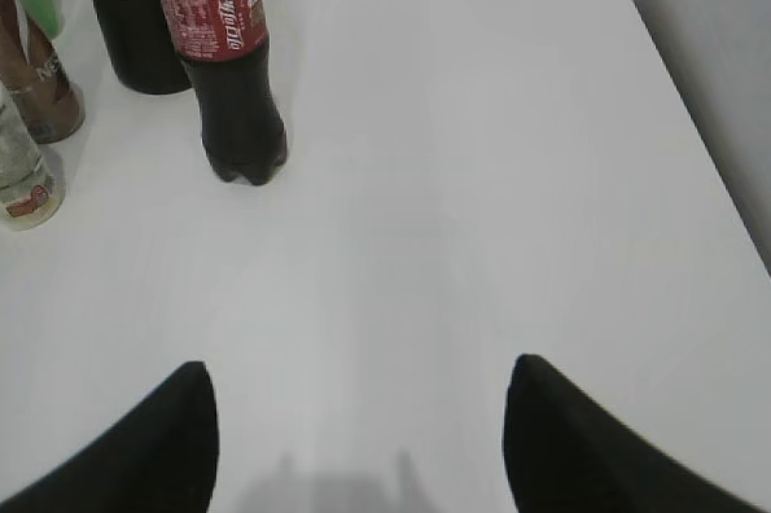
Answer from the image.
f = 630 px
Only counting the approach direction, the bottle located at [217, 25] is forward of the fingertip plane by 30 cm.
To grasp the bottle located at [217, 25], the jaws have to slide left.
